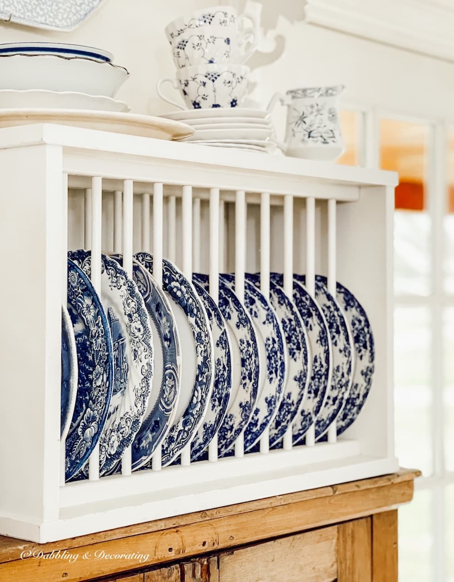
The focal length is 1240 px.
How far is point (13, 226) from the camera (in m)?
1.36
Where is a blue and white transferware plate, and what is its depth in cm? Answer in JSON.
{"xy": [124, 358], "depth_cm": 142.4}
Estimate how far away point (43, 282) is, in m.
1.33
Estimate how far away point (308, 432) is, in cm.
165.0
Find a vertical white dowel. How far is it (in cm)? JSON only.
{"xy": [64, 288], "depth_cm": 140.6}
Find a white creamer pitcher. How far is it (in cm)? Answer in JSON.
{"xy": [313, 122], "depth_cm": 169.4}
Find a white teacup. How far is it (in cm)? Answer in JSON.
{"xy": [209, 20], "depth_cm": 158.9}
